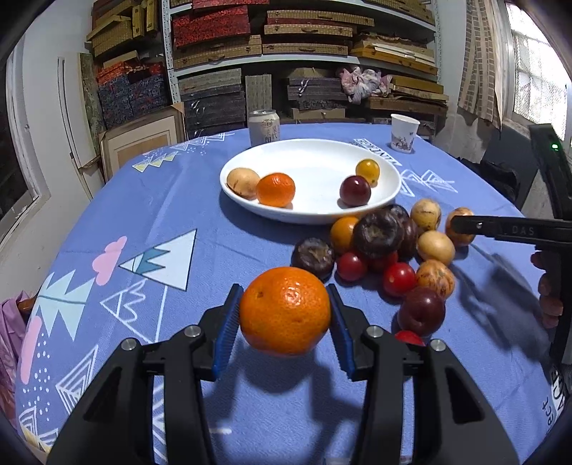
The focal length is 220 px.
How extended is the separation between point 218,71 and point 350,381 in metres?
1.479

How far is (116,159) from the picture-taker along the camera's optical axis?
107.3 cm

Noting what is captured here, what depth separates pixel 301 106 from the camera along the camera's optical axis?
3.963 feet

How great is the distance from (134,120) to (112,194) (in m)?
1.086

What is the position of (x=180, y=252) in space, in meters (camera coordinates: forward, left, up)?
(0.228, 0.115, -0.019)

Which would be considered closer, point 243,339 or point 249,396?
point 249,396

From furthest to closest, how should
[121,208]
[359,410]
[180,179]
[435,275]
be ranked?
[180,179], [121,208], [435,275], [359,410]

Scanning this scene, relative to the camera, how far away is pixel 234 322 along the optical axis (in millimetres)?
98

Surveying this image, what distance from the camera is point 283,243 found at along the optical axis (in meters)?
0.232

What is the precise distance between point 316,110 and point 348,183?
1.243m

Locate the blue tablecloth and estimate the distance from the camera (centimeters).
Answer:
(150, 229), 26.4 centimeters

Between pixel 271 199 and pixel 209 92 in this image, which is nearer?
pixel 271 199

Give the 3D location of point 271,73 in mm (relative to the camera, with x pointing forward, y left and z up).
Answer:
(1128, 70, 1045)

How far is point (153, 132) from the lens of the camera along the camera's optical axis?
1.064 m

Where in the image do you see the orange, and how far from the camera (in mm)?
(285,310), 93 mm

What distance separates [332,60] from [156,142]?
1.200m

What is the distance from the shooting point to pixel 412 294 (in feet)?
0.445

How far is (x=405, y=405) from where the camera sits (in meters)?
0.100

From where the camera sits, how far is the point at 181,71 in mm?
942

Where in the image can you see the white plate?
(315, 211)
